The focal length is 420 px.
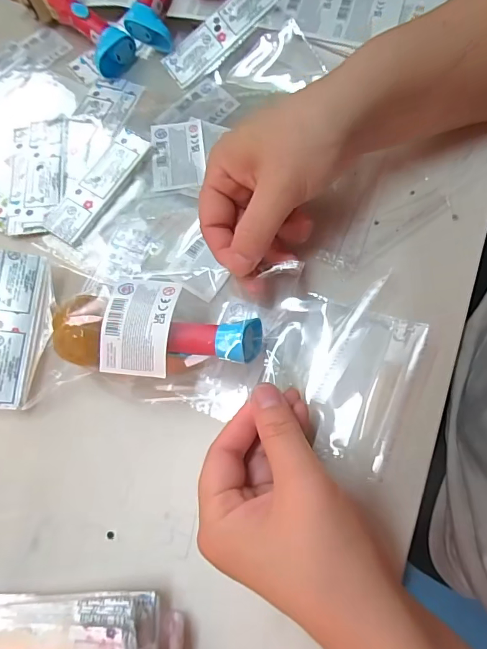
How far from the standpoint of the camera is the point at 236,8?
1.110 feet

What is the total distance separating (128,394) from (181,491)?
69mm

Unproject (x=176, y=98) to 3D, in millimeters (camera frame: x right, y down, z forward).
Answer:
(-52, -182, 353)

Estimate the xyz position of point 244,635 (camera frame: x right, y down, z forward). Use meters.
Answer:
(0.002, 0.177, 0.235)

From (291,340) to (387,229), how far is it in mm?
104

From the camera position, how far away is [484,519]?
1.070 feet

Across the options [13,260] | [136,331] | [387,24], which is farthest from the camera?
[387,24]

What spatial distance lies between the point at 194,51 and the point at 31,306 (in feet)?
0.780

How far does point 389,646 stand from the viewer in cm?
15.9

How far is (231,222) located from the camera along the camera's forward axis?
271 millimetres

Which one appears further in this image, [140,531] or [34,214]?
[34,214]

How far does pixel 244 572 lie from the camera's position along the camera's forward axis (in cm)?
18.7

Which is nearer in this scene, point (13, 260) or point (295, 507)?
point (295, 507)

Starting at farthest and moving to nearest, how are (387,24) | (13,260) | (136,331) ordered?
(387,24), (13,260), (136,331)

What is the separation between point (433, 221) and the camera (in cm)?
29.1

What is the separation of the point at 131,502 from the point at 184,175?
23.2 centimetres

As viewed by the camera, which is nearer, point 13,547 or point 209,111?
point 13,547

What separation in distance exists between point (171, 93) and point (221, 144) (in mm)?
145

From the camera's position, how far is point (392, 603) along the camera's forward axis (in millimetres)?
164

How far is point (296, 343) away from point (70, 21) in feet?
1.080

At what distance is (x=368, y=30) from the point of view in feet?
1.061

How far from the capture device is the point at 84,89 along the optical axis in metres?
0.368

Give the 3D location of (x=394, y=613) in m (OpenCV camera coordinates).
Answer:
(0.061, 0.118, 0.162)
